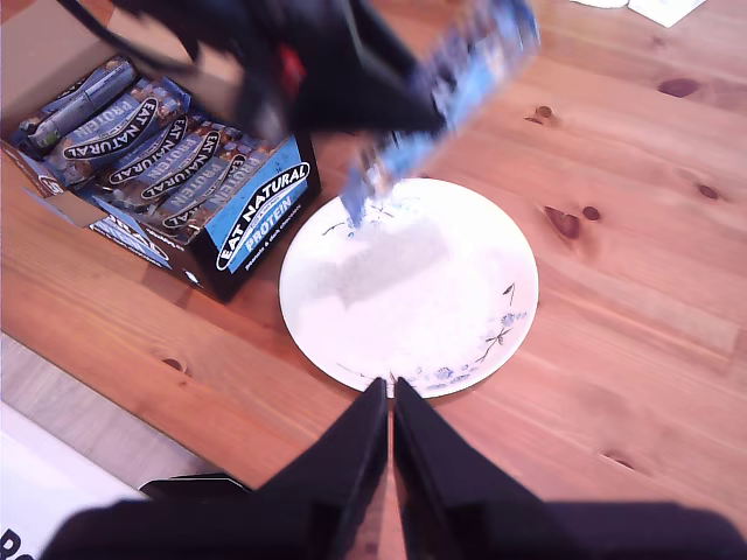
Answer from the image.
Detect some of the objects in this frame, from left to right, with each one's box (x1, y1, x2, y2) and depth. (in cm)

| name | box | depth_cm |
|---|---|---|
| protein bar box | [1, 0, 321, 301] | 46.7 |
| white floral plate | [279, 178, 538, 398] | 42.1 |

